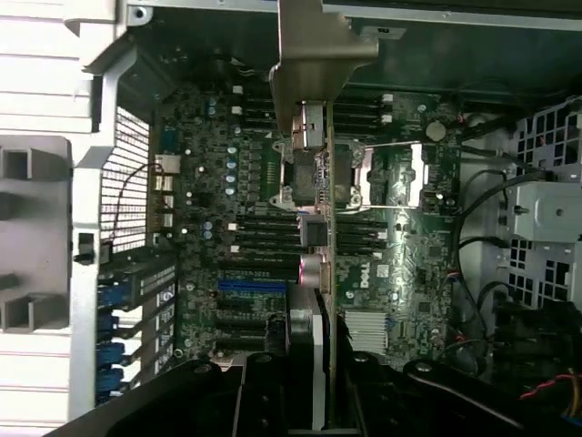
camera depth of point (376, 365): 0.104 meters
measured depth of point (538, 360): 0.301 meters
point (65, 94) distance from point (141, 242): 0.201 meters
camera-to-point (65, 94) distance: 0.381 meters
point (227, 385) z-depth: 0.100 meters
